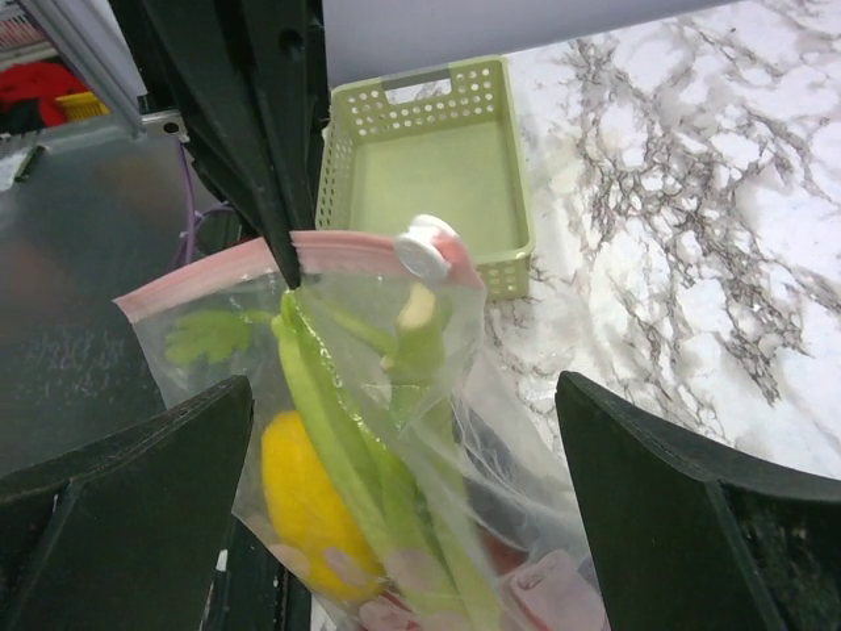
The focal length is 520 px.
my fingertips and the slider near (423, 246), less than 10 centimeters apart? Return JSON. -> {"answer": true}
